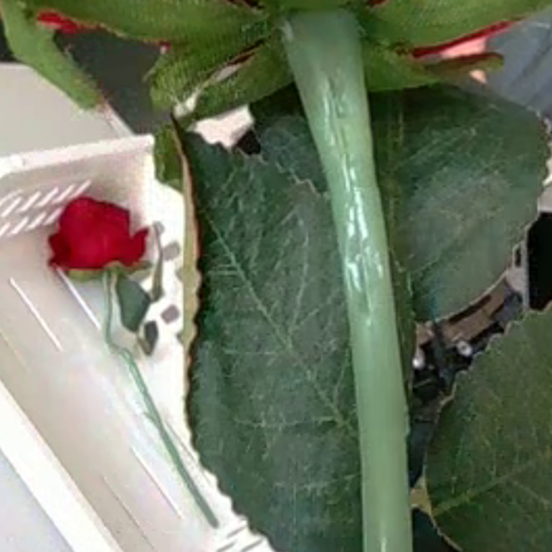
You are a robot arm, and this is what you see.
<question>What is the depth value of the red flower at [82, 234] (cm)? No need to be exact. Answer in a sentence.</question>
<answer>The range from the camera to the red flower at [82, 234] is 73 cm.</answer>
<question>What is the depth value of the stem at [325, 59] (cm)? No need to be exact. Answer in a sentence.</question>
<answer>The range from the camera to the stem at [325, 59] is 9 cm.</answer>
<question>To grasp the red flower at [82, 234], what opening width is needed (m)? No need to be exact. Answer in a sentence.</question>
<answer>The red flower at [82, 234] is approximately 0.08 m in width.</answer>
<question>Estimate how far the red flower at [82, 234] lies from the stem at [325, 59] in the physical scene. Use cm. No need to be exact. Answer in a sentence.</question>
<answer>The red flower at [82, 234] lies at a distance from the stem at [325, 59] of about 71 cm.</answer>
